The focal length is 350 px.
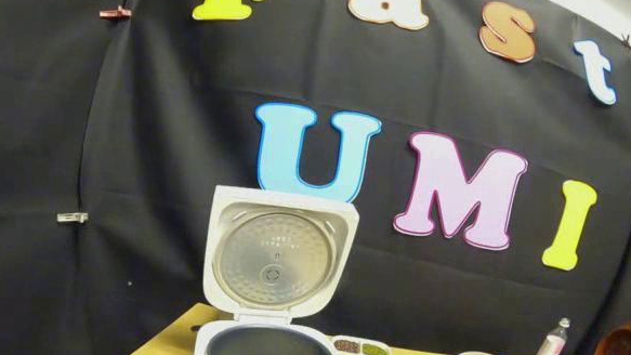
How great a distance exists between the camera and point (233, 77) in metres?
0.93

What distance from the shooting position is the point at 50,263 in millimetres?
731

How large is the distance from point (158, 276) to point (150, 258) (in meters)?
0.07

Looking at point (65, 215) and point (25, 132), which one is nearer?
point (25, 132)

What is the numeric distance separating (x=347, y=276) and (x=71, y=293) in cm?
84.1

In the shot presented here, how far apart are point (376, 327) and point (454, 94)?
75.3cm

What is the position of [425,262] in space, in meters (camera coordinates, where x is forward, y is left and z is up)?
(0.866, -0.302, -0.242)

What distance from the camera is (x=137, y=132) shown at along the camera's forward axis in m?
0.93

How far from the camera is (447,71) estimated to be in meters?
0.89

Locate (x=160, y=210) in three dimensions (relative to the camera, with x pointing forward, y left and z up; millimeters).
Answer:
(932, 449, -103)

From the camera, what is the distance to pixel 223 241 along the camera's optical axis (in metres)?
0.53

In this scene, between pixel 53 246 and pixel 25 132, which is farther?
pixel 53 246

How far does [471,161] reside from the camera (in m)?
0.87

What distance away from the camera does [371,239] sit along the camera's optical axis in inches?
35.36

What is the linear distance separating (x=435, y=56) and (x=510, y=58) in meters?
0.24

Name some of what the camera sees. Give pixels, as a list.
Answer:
- small bottle (550, 347)

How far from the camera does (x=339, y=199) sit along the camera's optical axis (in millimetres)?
910
